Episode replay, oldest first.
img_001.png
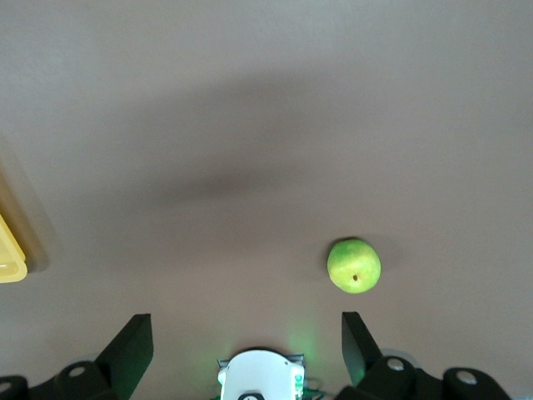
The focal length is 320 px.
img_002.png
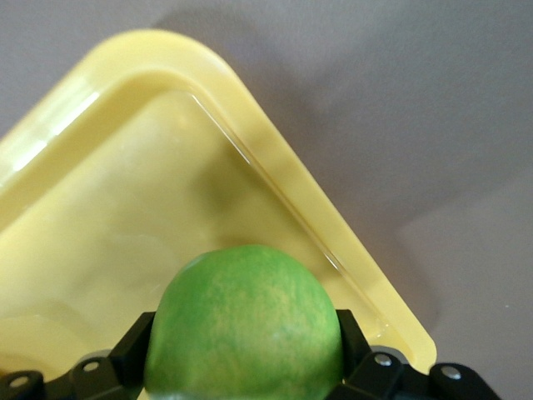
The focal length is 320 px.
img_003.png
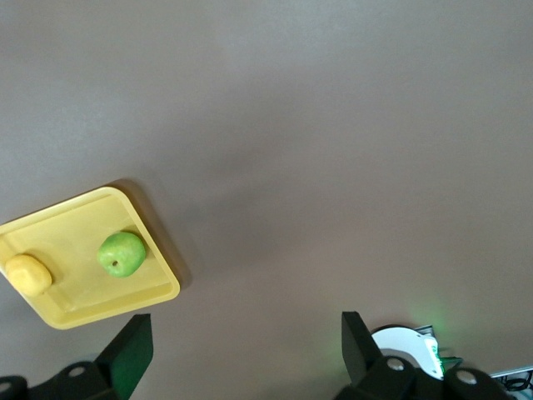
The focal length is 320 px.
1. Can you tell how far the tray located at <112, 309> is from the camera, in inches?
27.0
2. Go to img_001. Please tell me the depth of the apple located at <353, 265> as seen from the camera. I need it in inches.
19.2
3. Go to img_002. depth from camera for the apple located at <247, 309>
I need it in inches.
4.5
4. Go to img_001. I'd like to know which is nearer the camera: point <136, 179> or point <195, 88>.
point <195, 88>
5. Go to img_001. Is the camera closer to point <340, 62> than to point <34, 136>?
Yes.
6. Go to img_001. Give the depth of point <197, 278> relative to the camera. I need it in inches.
23.5
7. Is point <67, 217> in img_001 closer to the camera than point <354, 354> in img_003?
No.
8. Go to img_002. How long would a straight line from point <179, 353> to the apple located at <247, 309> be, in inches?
1.1
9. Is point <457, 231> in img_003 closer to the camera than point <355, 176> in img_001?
No.
